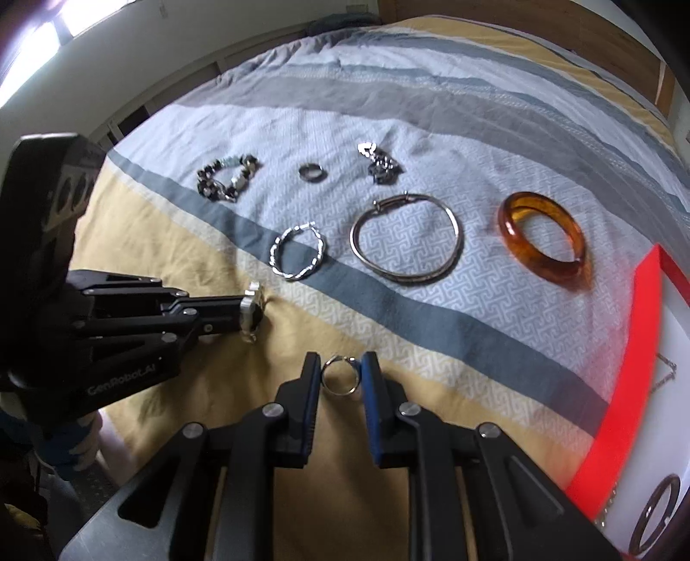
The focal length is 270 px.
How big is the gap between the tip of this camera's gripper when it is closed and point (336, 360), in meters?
0.005

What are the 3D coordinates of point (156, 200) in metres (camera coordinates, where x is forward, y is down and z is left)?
(0.229, -0.100, 0.206)

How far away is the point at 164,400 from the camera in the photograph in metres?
0.126

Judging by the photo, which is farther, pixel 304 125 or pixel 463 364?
pixel 304 125

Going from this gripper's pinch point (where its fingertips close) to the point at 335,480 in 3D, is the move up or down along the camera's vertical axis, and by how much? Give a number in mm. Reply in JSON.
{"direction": "down", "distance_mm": 49}

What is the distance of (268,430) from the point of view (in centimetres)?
6.9

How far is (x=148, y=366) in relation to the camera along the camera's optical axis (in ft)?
0.267

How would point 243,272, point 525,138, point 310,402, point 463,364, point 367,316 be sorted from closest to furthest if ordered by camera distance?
1. point 310,402
2. point 463,364
3. point 367,316
4. point 243,272
5. point 525,138

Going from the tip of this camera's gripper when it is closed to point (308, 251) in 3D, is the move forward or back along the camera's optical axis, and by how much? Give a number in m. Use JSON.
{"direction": "forward", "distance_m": 0.038}

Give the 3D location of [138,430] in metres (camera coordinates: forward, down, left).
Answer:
(0.119, 0.094, 0.136)

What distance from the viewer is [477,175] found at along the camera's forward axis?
180 mm

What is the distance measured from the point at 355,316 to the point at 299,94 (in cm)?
38.1

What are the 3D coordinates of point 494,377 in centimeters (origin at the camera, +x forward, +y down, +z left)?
(10.8, 4.2, -7.4)

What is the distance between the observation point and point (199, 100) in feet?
1.397

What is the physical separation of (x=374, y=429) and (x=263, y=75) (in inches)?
27.19

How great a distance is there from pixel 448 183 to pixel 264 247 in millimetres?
145

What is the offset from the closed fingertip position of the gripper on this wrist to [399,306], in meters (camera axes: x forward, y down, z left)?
(0.009, -0.028, -0.030)

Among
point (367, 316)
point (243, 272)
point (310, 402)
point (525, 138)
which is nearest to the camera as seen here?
point (310, 402)

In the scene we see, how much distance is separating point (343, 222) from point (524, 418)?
0.160 m

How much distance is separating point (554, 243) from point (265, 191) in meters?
0.228

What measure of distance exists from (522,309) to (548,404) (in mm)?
55

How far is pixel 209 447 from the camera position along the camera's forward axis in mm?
63

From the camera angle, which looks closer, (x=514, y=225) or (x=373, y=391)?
(x=373, y=391)

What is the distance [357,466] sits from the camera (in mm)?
100

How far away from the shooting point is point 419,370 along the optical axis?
11.7cm

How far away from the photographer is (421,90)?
292mm

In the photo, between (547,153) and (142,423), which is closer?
(142,423)
